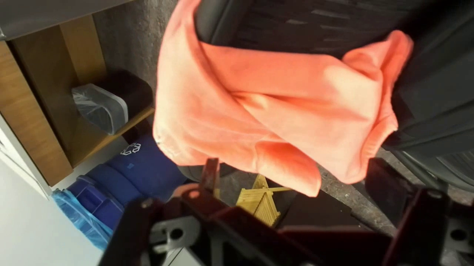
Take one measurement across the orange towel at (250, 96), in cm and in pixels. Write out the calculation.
Real size ~ 19.8 cm
Opposite edges: (157, 82), (396, 119)
Size in the image = sqrt((396 - 157)**2 + (119 - 82)**2) = 242 px
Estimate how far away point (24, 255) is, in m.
1.68
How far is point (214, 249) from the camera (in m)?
0.10
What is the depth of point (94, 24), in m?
1.79
